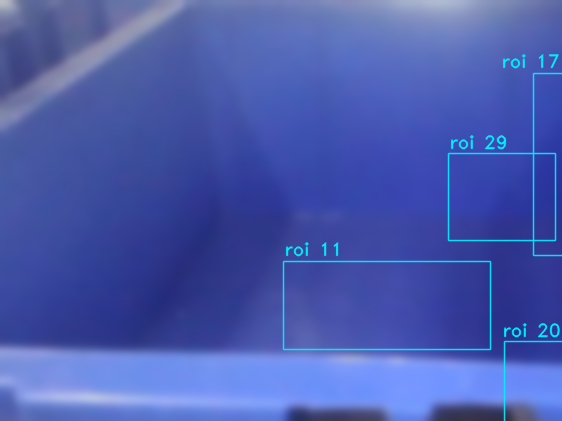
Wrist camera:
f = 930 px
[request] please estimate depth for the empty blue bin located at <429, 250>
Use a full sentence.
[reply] In camera coordinates, the empty blue bin located at <429, 250> has a depth of 25.8 in.
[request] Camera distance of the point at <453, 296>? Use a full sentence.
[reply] In camera coordinates, the point at <453, 296> has a depth of 23.5 in.
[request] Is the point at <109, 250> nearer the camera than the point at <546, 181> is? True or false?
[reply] true
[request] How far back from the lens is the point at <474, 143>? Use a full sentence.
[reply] The camera is separated from the point at <474, 143> by 27.1 in.
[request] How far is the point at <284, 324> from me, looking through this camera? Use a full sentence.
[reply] The camera sees the point at <284, 324> at a depth of 23.0 in.
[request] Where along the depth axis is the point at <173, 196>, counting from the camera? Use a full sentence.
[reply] The camera sees the point at <173, 196> at a depth of 25.3 in.
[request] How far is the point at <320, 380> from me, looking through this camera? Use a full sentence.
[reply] From the lens, the point at <320, 380> is about 9.4 in away.
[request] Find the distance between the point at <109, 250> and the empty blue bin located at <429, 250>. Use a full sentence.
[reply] The 3D distance between the point at <109, 250> and the empty blue bin located at <429, 250> comes to 9.0 in.
